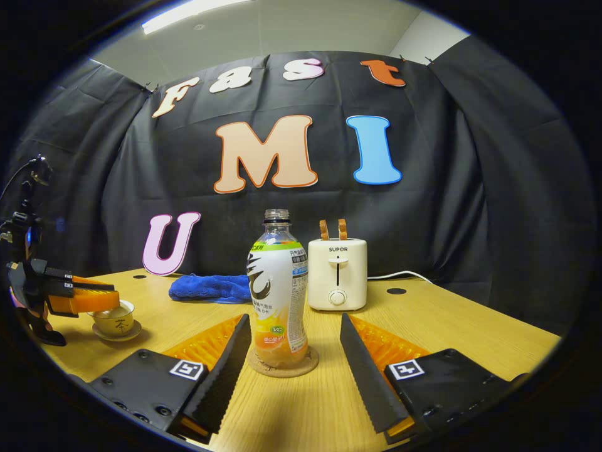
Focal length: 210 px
Q1. Is the surface at <402, 154> out past 80 cm from the camera? Return JSON.
A1. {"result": false}

Q2. i need the depth for the blue towel at <209, 288>
Give it in cm. Return JSON.
A2. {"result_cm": 42.2}

Q3. distance camera the cork coaster at <283, 365>
Give it in cm. Return JSON.
A3. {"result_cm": 16.3}

